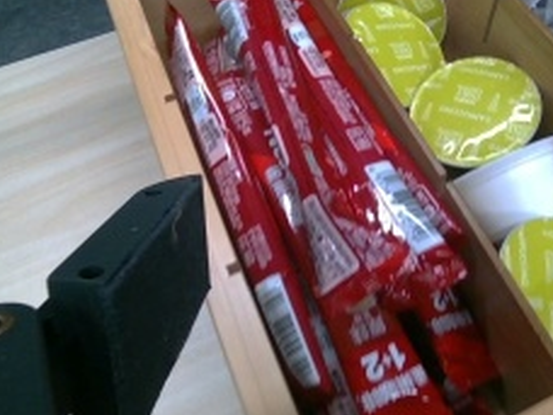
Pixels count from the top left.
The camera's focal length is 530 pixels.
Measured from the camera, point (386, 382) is fifteen centimetres away.
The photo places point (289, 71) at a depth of nineteen centimetres.
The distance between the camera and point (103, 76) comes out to thirty centimetres.
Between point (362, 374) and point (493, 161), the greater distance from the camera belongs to point (493, 161).
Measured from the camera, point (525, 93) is twenty centimetres away.
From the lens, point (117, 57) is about thirty-one centimetres away.
